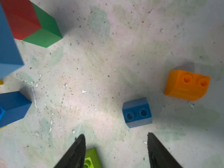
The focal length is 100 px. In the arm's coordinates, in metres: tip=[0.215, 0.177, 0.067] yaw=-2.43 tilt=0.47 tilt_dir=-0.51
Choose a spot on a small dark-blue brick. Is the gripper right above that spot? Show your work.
Small dark-blue brick: at (137, 112)
Where the gripper would land: (121, 114)
Error right in the image ≈ 0.021 m
Error up in the image ≈ 0.014 m
Image right, in the arm's axes = (cos(yaw), sin(yaw)) = (cos(-2.43), sin(-2.43)) = (-0.757, -0.653)
Image up, in the arm's axes = (-sin(yaw), cos(yaw)) = (0.653, -0.757)
Move = error right × image right + error up × image up = 0.021 × (-0.757, -0.653) + 0.014 × (0.653, -0.757) = (-0.007, -0.024) m
New position = tip + move = (0.215, 0.177) + (-0.007, -0.024) = (0.208, 0.153) m
Distance to move = √((-0.007)² + (-0.024)²) = 0.025 m
Lined up (within 0.02 m)? 0.025 ≥ 0.02, so no
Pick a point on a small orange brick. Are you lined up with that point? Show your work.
Small orange brick: at (187, 85)
Where the gripper would land: (121, 114)
Error right in the image ≈ 0.073 m
Error up in the image ≈ 0.044 m
Image right, in the arm's axes = (cos(yaw), sin(yaw)) = (cos(-2.43), sin(-2.43)) = (-0.757, -0.653)
Image up, in the arm's axes = (-sin(yaw), cos(yaw)) = (0.653, -0.757)
Move = error right × image right + error up × image up = 0.073 × (-0.757, -0.653) + 0.044 × (0.653, -0.757) = (-0.027, -0.081) m
New position = tip + move = (0.215, 0.177) + (-0.027, -0.081) = (0.188, 0.096) m
Distance to move = √((-0.027)² + (-0.081)²) = 0.085 m
Lined up (within 0.02 m)? 0.085 ≥ 0.02, so no
